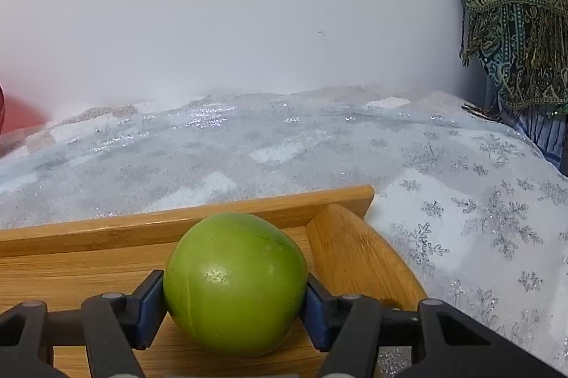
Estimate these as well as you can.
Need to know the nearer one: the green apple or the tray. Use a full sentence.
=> The nearer to the camera, of the green apple and the tray, is the green apple.
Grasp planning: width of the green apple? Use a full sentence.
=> The width across the green apple works out to 45 mm.
